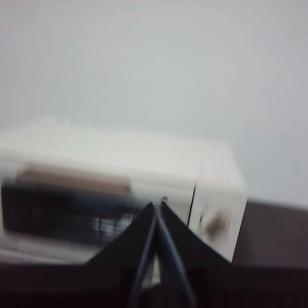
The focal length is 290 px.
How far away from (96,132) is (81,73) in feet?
0.989

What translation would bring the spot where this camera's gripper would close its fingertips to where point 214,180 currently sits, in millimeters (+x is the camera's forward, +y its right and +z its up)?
(213, 71, -7)

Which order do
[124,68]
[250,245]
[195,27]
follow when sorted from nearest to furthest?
[250,245] < [195,27] < [124,68]

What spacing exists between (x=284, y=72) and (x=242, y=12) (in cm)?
16.5

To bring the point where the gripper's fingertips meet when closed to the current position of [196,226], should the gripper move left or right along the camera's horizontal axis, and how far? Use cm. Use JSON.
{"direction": "right", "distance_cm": 5.2}

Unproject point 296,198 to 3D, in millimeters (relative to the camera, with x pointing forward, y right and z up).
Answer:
(781, 387, -121)

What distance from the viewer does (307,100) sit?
0.680 meters

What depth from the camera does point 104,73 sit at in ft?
2.300

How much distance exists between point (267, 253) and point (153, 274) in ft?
0.893

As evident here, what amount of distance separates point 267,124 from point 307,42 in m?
0.197

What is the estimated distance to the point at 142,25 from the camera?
0.655 meters

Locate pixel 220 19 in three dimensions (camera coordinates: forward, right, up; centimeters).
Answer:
(63.6, 14.8, 29.6)

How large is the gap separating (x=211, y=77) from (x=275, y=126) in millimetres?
204

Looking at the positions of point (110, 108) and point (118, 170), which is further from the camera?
point (110, 108)

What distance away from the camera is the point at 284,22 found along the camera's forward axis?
62.6 centimetres

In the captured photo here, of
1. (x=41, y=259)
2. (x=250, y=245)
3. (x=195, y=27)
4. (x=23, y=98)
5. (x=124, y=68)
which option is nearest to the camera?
(x=41, y=259)

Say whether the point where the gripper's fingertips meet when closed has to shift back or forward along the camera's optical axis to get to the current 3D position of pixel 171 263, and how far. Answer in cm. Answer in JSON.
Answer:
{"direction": "back", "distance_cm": 4.2}

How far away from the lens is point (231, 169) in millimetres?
378

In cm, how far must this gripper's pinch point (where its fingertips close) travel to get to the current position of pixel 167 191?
22.7

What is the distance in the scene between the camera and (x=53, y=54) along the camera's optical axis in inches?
27.39

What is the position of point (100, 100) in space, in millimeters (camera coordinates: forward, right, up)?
(726, -134, 134)

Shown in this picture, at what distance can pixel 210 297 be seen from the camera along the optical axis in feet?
0.178

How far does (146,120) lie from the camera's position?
0.735 m

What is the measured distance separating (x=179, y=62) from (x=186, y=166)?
1.254 feet

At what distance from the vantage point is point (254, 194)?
31.09 inches

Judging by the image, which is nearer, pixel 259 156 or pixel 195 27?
pixel 195 27

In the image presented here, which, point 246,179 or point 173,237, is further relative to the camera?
point 246,179
